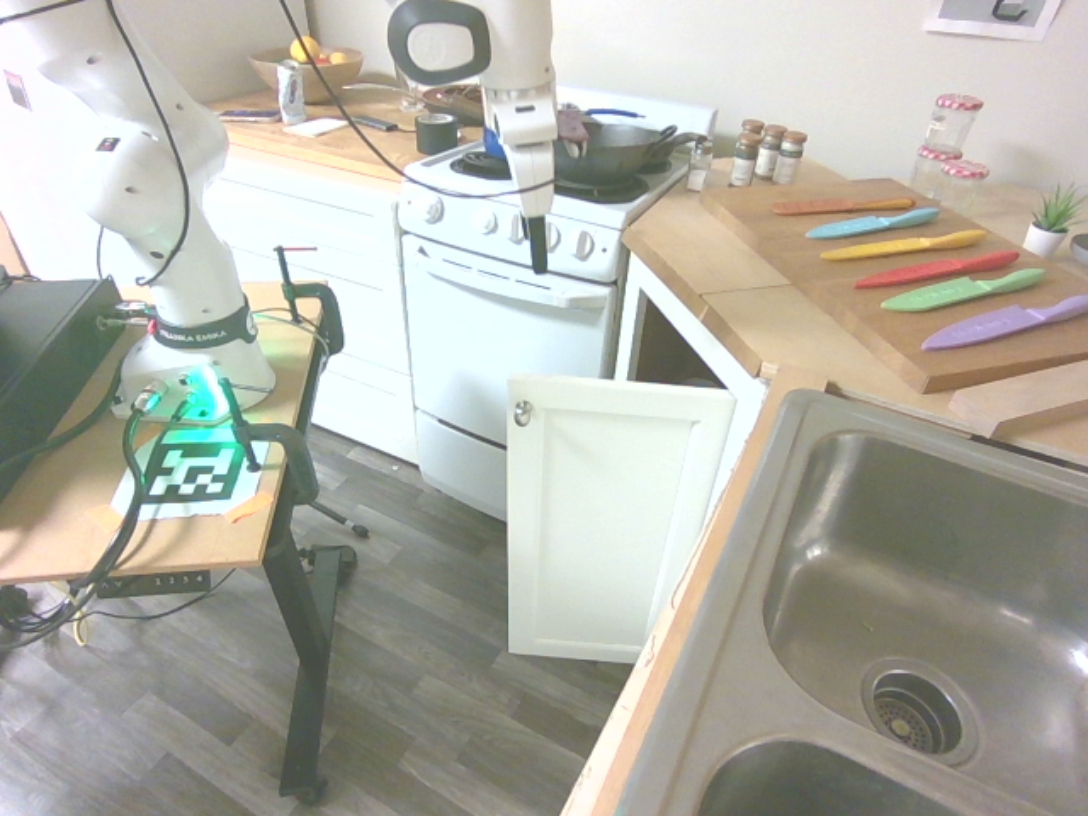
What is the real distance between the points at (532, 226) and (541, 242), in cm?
2.6
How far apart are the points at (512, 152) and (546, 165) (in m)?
0.040
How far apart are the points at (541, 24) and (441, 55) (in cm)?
11.2
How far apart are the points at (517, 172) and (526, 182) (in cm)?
1.5
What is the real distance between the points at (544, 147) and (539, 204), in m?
0.063
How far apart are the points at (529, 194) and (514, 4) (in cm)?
18.9
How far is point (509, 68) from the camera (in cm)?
73.4
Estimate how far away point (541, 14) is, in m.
0.710
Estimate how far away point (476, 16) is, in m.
0.691
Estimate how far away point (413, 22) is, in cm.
68.8
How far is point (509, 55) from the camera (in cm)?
72.4
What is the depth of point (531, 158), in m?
0.745
